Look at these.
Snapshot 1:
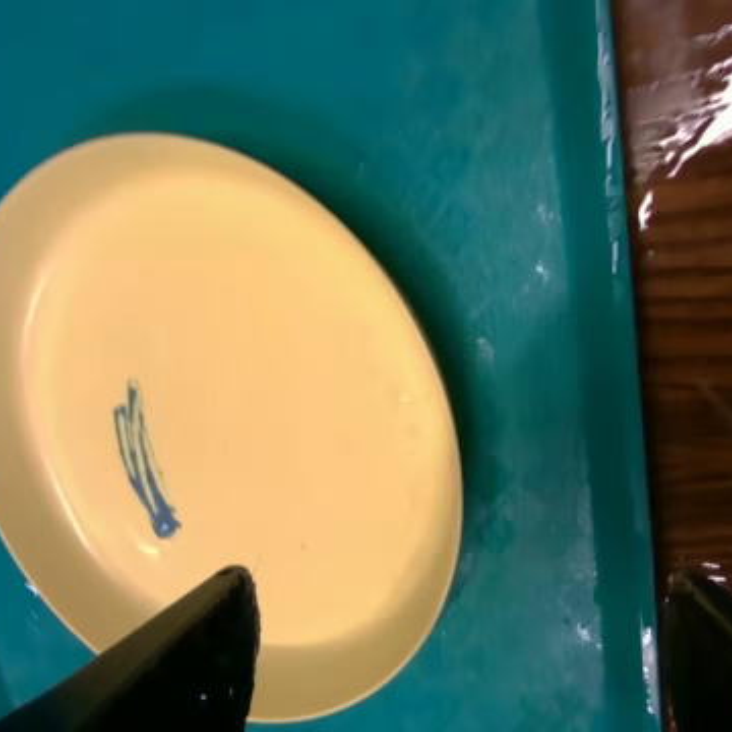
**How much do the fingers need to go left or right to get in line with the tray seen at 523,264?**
Right: 0.7 in.

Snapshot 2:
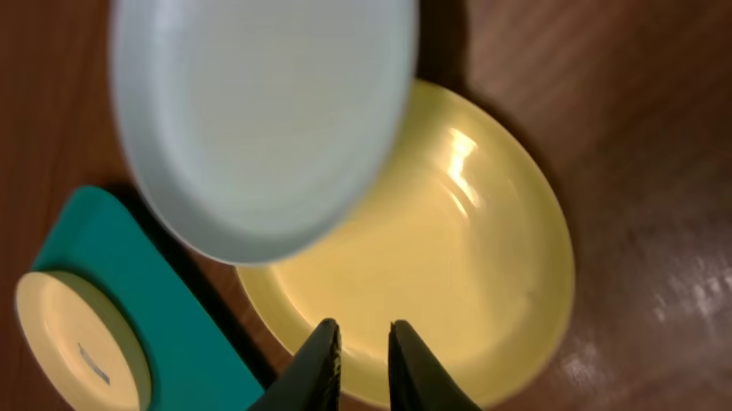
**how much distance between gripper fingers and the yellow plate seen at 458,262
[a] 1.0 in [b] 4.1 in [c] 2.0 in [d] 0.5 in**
b

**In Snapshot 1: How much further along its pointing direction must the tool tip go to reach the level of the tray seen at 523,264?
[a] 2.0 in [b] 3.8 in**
b

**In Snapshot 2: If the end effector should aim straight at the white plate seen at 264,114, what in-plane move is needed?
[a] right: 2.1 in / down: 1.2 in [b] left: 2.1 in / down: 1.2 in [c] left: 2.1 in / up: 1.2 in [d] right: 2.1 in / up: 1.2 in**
c

